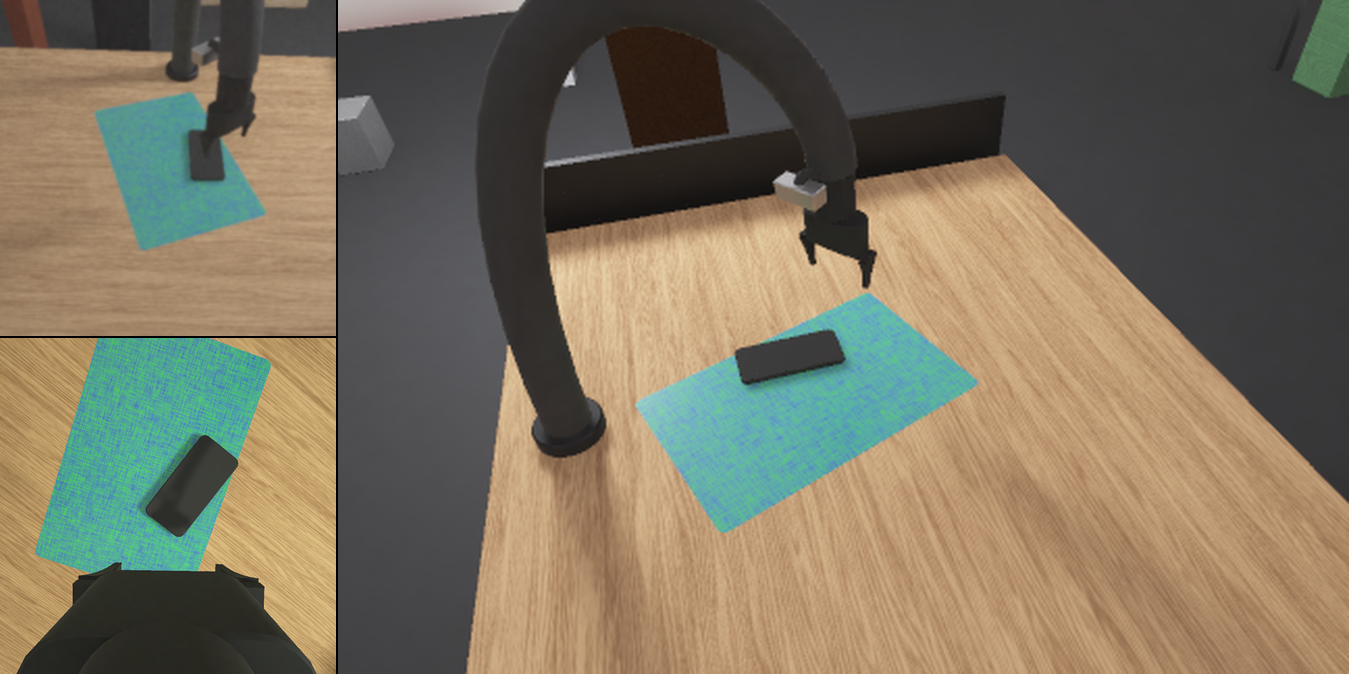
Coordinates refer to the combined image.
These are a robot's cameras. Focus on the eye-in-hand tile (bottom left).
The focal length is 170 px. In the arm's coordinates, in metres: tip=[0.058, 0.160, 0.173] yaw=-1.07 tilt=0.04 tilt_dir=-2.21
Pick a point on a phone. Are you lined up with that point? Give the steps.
Phone: pixel (192, 485)
Where the gripper would land: (167, 536)
Error right in the picture ≈ 0.037 m
Error up in the picture ≈ 0.079 m
Picture right, in the arm's axes = (cos(yaw), sin(yaw)) = (cos(-1.07), sin(-1.07)) = (0.480, -0.877)
Picture up, in the arm's axes = (-sin(yaw), cos(yaw)) = (0.877, 0.480)
Move = error right × picture right + error up × picture up = 0.037 × (0.480, -0.877) + 0.079 × (0.877, 0.480) = (0.087, 0.005) m
New position = tip + move = (0.058, 0.160) + (0.087, 0.005) = (0.145, 0.165) m
Length of the move = √(0.087² + 0.005²) = 0.087 m
Lined up (within 0.02 m)? 0.087 ≥ 0.02, so no
